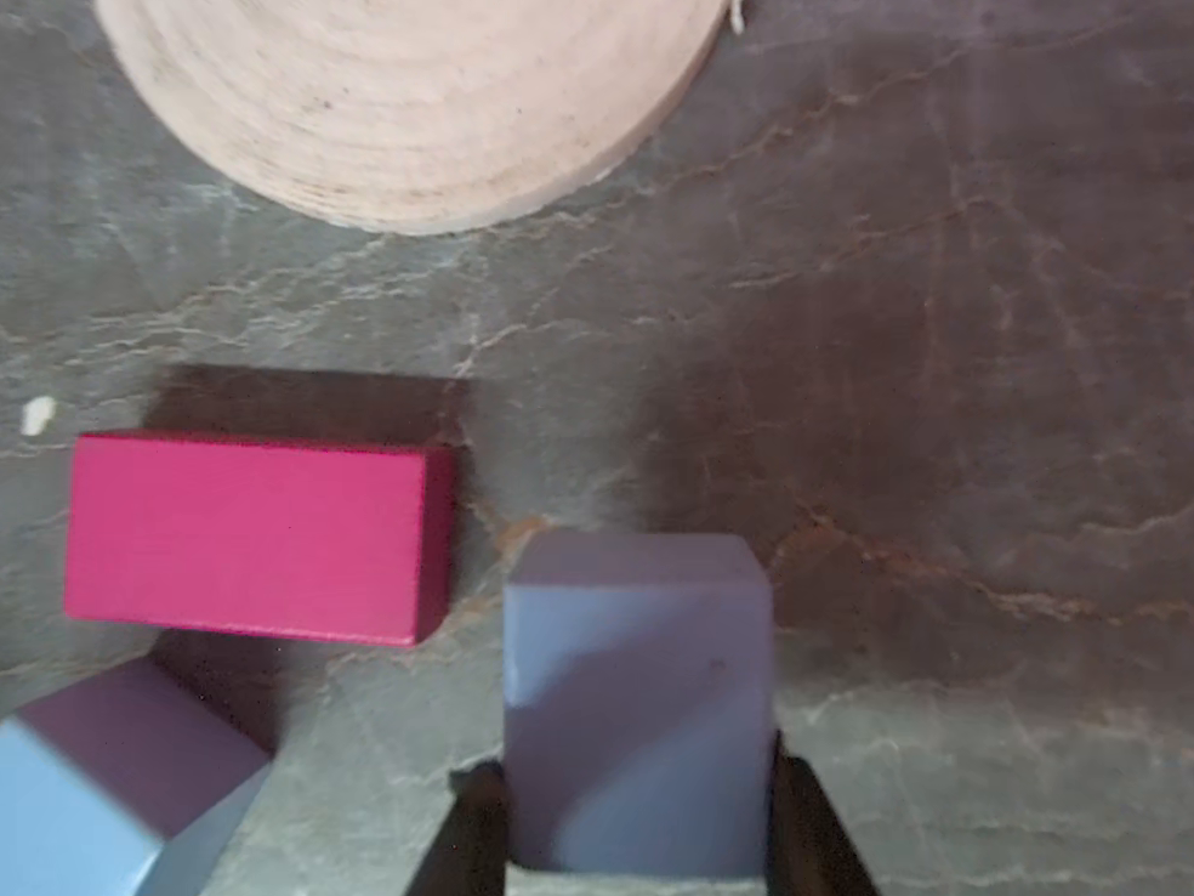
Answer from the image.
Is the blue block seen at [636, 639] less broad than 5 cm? yes
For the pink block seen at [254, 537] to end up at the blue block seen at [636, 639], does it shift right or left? right
